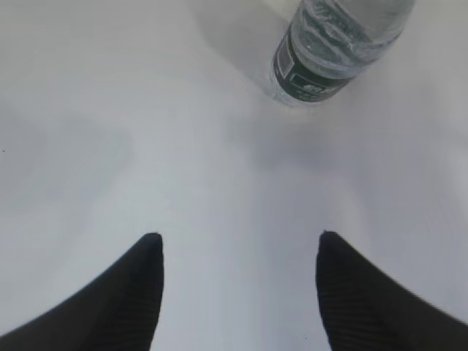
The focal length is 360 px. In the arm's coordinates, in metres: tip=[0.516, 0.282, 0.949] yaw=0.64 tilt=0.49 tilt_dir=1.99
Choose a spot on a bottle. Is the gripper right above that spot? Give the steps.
Bottle: pixel (333, 38)
Spot straight below the gripper: (214, 226)
Error right in the picture ≈ 0.055 m
Error up in the picture ≈ 0.105 m
Picture right, in the arm's axes = (cos(yaw), sin(yaw)) = (cos(0.64), sin(0.64)) = (0.802, 0.597)
Picture up, in the arm's axes = (-sin(yaw), cos(yaw)) = (-0.597, 0.802)
Move = error right × picture right + error up × picture up = 0.055 × (0.802, 0.597) + 0.105 × (-0.597, 0.802) = (-0.019, 0.117) m
New position = tip + move = (0.516, 0.282) + (-0.019, 0.117) = (0.497, 0.399) m
Length of the move = √((-0.019)² + 0.117²) = 0.119 m
Lined up (within 0.02 m)? 0.119 ≥ 0.02, so no
